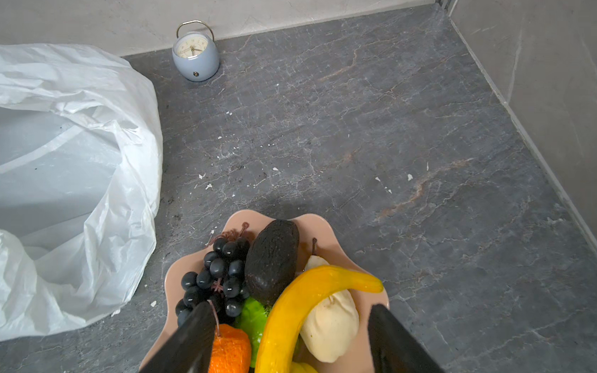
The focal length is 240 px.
Prompt: How do the spot at pixel <501, 335> and the spot at pixel <222, 30> compare, which is closer to the camera? Reply in plain English.
Response: Looking at the spot at pixel <501, 335> and the spot at pixel <222, 30>, what sits nearer the lens is the spot at pixel <501, 335>.

Prompt: Could you estimate how far the spot at pixel <387, 361> is from the camera? Reply in plain English.
Response: The camera sees the spot at pixel <387, 361> at a depth of 0.079 m.

Prompt: For this image, determine the depth of the spot at pixel <110, 287>. Reply in plain English.
Response: The spot at pixel <110, 287> appears at a camera distance of 0.308 m.

Prompt: Camera-to-spot at pixel <131, 198> range? Reply in plain English.
Response: The distance from the camera to the spot at pixel <131, 198> is 0.308 m.

Prompt: What's the camera depth reading for the spot at pixel <96, 119>? Reply in plain English.
Response: The range from the camera to the spot at pixel <96, 119> is 0.281 m.

